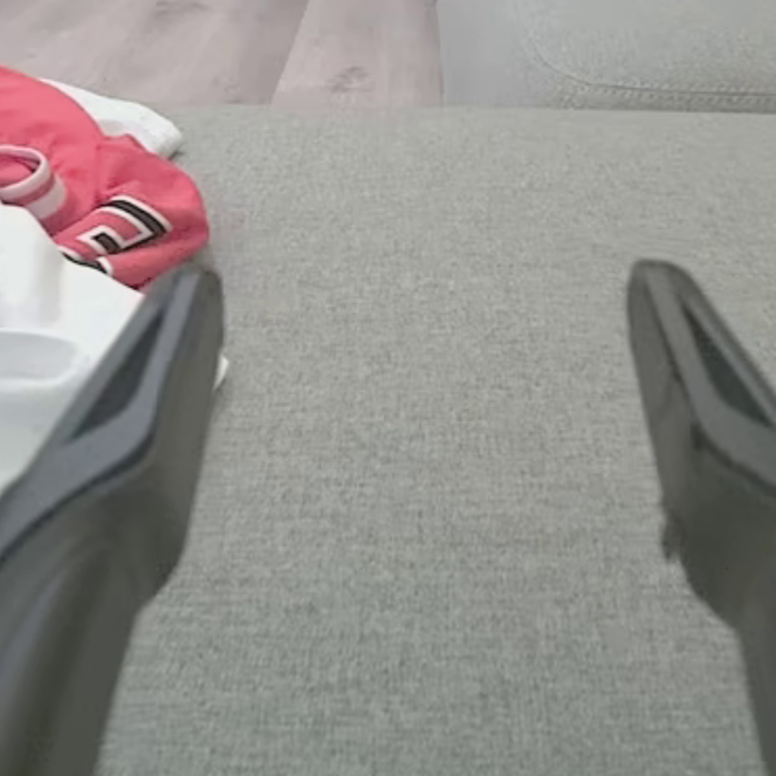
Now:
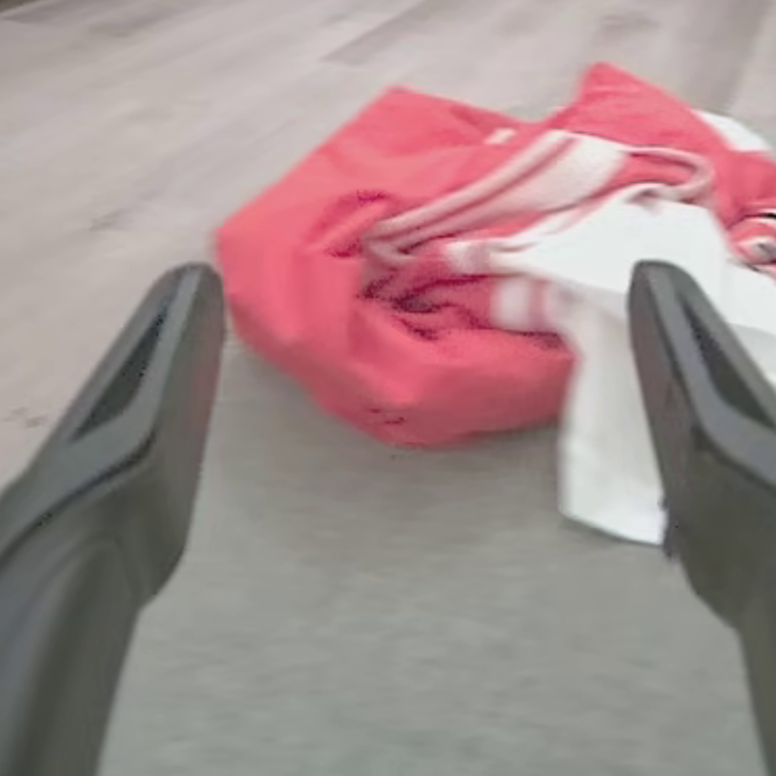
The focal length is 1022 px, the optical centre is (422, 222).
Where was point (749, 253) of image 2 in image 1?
[85, 247]
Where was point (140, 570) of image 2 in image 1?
on the gripper
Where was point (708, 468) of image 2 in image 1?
on the gripper
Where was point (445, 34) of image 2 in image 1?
out of view
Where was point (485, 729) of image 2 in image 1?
out of view
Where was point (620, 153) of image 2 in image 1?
out of view
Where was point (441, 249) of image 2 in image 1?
out of view
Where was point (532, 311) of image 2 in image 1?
out of view
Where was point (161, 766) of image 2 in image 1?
out of view
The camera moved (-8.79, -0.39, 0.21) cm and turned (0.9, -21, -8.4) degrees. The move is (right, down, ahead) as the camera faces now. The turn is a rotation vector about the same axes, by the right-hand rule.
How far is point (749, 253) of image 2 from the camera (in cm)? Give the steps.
In image 1: (85, 247)
Lens distortion: small
Without the rotation = (85, 247) rotated by (-0.9, 21, 8.4) degrees = (469, 241)
Disparity in x = 469 - 749 = -280 px
Pixels from centre = 469 - 422 = 47 px
Depth = (focal length * move right - pixels from centre * move ahead) / disparity = (1022 * (-8.79) - 47 * 0.21) / (-280) = (-8983.38 - 9.87) / (-280) = -8993.25 / (-280) = 32.1 cm
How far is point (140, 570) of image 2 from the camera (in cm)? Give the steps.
In image 1: it moves with the camera, so can't triangulate
Depth ~ 8.1 cm
